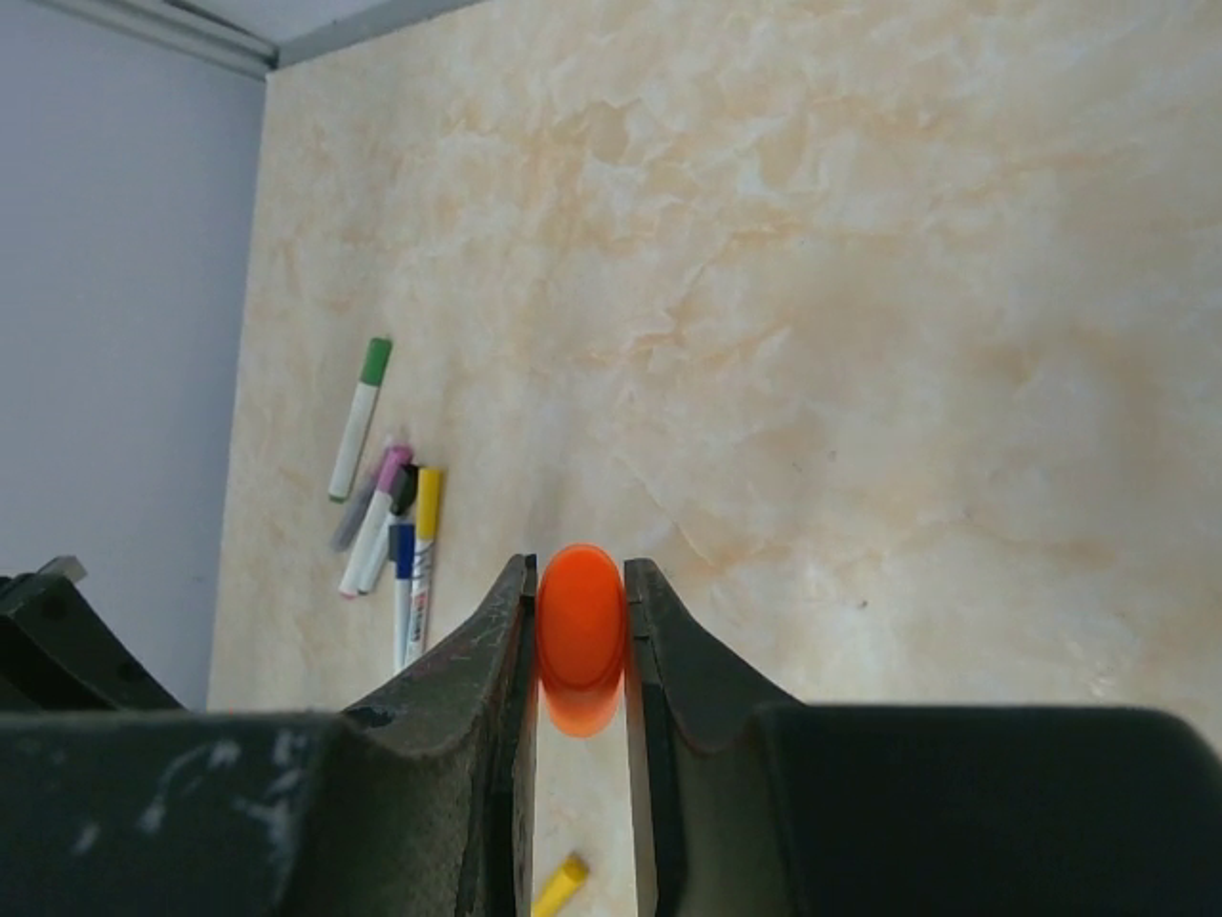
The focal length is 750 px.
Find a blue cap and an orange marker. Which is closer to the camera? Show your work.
Blue cap: at (401, 533), depth ≈ 45.1 cm
Orange marker: at (583, 602), depth ≈ 12.3 cm
Depths: 12.3 < 45.1
Closer to the camera: orange marker
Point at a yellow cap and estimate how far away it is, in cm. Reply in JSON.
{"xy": [430, 476], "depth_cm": 43.1}
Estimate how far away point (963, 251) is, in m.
0.229
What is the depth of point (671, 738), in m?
0.066
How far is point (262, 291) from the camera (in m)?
0.647
